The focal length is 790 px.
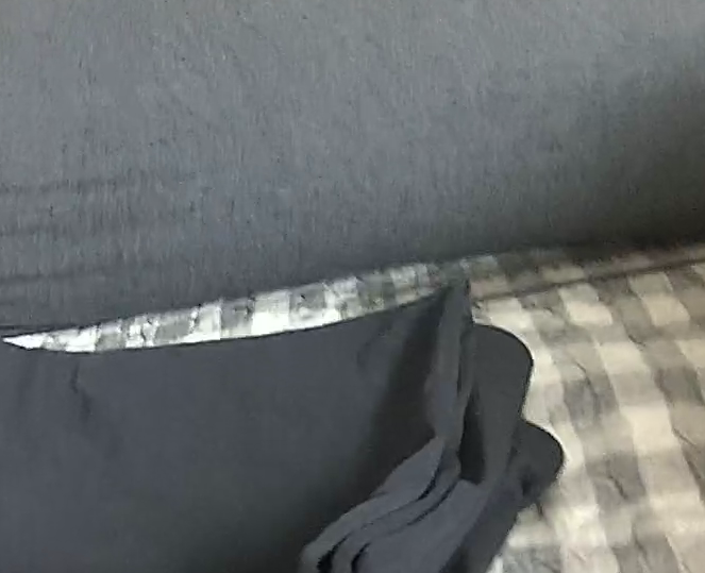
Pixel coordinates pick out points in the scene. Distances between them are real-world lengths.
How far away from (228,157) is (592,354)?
16.2cm

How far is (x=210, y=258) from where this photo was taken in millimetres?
333

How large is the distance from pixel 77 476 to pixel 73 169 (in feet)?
0.550

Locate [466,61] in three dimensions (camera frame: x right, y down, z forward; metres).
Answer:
(0.044, -0.088, 0.297)

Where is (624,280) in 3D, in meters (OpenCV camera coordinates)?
(0.111, -0.005, 0.311)

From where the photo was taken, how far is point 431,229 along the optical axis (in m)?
0.319

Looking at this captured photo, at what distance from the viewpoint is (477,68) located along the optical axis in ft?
0.975

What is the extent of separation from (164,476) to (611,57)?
22.4 centimetres

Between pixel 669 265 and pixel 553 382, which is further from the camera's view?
pixel 669 265

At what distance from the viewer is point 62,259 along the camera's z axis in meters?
0.345

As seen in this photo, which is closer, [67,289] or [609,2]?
[609,2]

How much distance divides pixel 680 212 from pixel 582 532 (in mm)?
158

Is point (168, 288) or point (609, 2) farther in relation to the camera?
point (168, 288)

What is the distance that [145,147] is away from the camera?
326 millimetres

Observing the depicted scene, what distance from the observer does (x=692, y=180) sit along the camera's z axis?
30.2 centimetres

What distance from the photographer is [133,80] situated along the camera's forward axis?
1.063 feet

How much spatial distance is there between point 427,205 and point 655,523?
0.156m

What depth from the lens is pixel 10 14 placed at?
0.346 metres

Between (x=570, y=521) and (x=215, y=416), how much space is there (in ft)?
0.349

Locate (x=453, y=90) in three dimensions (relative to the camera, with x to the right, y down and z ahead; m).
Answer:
(0.039, -0.077, 0.300)

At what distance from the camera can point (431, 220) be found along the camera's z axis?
317mm
